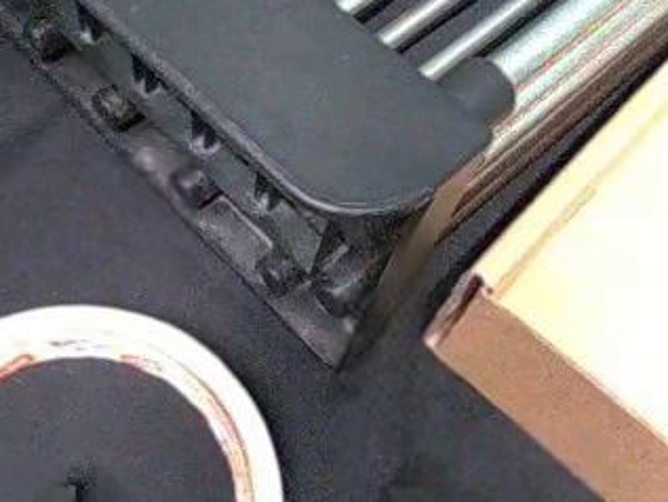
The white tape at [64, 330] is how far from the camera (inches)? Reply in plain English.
It's about 7.3 inches away.
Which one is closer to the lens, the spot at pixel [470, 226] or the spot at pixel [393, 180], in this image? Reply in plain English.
The spot at pixel [393, 180], by the look of it.
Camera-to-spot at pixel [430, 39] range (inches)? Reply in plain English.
About 10.0 inches.
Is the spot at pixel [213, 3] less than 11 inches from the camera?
yes
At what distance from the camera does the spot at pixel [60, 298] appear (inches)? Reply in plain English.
7.9 inches from the camera.
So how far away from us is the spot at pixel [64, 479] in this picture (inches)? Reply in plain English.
The spot at pixel [64, 479] sits about 7.0 inches away.
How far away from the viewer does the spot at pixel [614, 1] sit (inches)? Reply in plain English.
It's roughly 6.4 inches from the lens.
